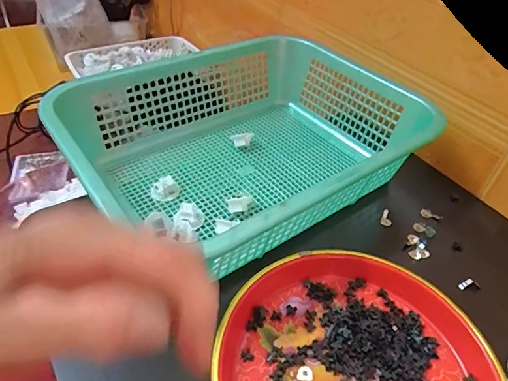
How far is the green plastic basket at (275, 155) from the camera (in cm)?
45.5
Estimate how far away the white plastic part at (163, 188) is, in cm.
44.2
